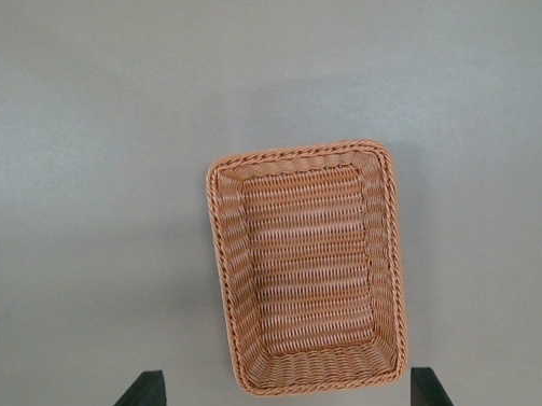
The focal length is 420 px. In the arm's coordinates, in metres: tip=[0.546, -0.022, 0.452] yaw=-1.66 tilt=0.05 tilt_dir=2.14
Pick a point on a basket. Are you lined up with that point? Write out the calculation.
Basket: at (305, 217)
Going straight down, the gripper lands at: (318, 221)
Error right in the picture ≈ -0.018 m
Error up in the picture ≈ 0.006 m
Picture right, in the arm's axes = (cos(yaw), sin(yaw)) = (cos(-1.66), sin(-1.66)) = (-0.089, -0.996)
Picture up, in the arm's axes = (-sin(yaw), cos(yaw)) = (0.996, -0.089)
Move = error right · picture right + error up · picture up = -0.018 · (-0.089, -0.996) + 0.006 · (0.996, -0.089) = (0.008, 0.017) m
Target = tip + move = (0.546, -0.022) + (0.008, 0.017) = (0.554, -0.005) m
Distance to move = √(0.008² + 0.017²) = 0.019 m
Lined up (within 0.02 m)? 0.019 < 0.02, so yes
